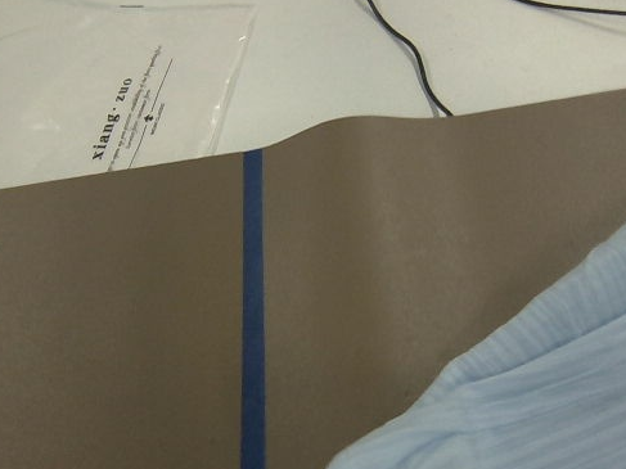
Point <366, 391> has a depth from the camera of 233 mm.
The distance of point <196, 180> from point <366, 391> is about 140 mm.
Point <550, 401> and point <433, 79> are 308 mm apart.
